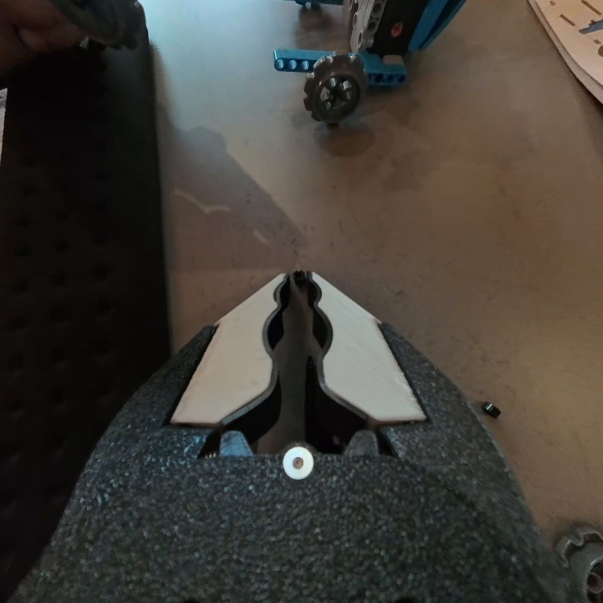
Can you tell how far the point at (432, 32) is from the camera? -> Somewhere near 160 millimetres.
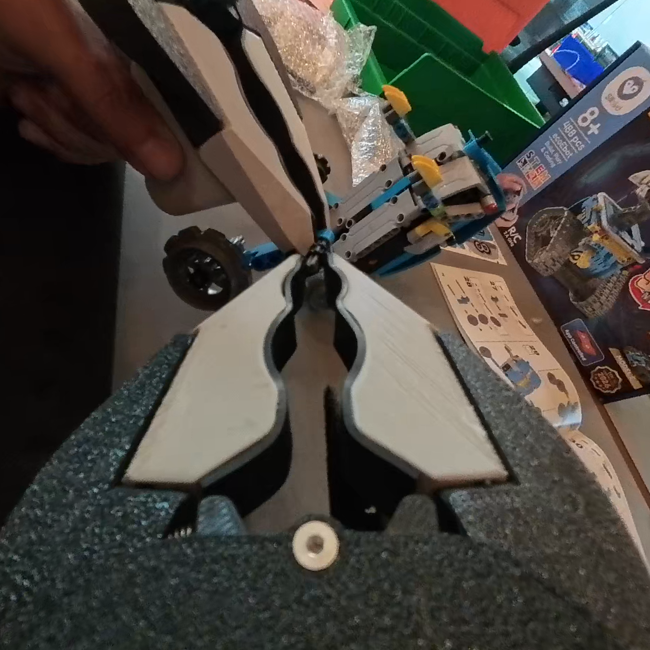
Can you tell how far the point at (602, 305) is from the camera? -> Somewhere near 447 millimetres.
